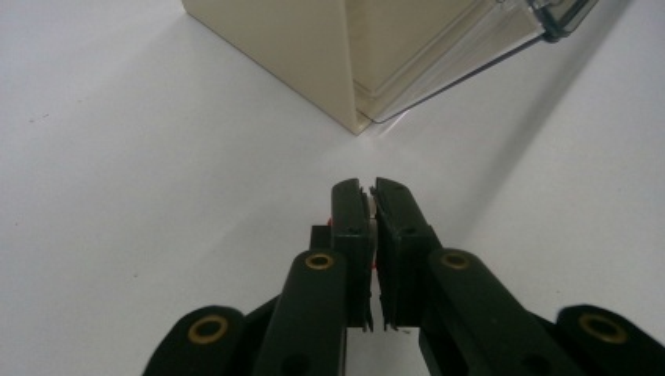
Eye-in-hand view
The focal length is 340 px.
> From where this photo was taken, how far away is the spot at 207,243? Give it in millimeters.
133 mm
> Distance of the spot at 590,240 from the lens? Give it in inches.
5.6 in
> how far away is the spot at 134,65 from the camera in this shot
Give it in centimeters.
17.3 cm
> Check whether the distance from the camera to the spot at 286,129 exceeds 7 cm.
yes
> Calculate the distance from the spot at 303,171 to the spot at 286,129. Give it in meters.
0.024 m
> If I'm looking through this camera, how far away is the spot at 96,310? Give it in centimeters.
12.0 cm
